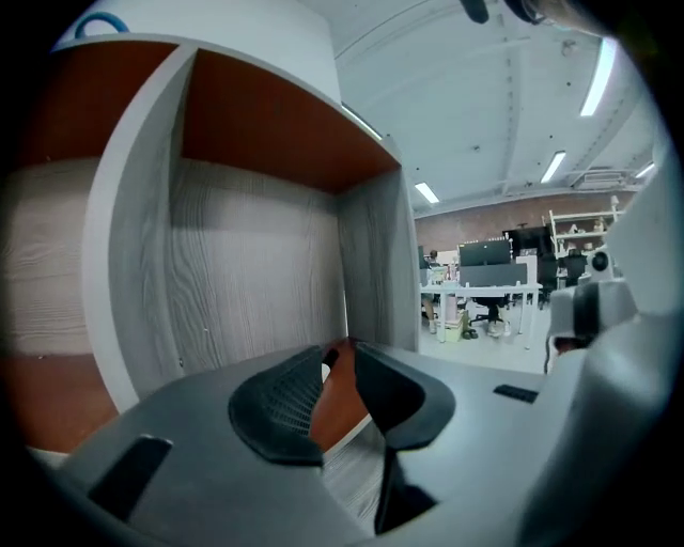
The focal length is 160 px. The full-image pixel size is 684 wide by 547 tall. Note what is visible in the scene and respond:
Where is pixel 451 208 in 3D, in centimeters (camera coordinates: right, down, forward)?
(301.4, -162.3, 363.8)

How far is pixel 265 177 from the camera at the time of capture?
0.629ft

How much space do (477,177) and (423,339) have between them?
349.5 centimetres

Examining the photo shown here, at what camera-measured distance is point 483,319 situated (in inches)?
81.27

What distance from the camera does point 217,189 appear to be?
0.488ft

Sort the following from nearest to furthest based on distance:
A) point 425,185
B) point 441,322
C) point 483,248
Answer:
point 483,248 → point 441,322 → point 425,185

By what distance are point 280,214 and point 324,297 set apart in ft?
0.475

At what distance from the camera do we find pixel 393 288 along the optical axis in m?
0.221

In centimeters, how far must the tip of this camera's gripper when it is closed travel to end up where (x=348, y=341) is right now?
16.8

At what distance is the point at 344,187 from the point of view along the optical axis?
0.842 feet

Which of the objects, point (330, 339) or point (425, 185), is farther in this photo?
point (425, 185)

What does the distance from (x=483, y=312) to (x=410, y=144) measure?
314.9cm

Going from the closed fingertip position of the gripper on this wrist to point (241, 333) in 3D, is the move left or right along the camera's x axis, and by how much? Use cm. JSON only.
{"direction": "left", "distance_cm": 12.3}

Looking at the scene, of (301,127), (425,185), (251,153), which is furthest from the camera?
(425,185)

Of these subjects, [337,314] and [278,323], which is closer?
[278,323]

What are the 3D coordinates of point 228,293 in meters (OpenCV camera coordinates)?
(-0.125, 0.027, 0.159)

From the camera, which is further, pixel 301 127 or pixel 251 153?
pixel 251 153

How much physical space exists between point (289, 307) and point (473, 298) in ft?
9.531

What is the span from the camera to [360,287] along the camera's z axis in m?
0.262

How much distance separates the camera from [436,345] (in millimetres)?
1845

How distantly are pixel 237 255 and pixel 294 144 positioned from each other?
14.1 centimetres

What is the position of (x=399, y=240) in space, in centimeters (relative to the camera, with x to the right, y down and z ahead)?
(8.3, -3.9, 21.1)

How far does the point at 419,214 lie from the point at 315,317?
4.994m

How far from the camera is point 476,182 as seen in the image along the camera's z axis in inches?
106.53

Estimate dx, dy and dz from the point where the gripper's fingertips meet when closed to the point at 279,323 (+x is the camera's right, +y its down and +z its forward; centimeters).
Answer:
(-8.8, 1.9, 9.3)

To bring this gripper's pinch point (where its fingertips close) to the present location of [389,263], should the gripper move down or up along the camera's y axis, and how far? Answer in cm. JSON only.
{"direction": "up", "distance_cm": 6.2}

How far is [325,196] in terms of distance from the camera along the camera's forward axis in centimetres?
26.9
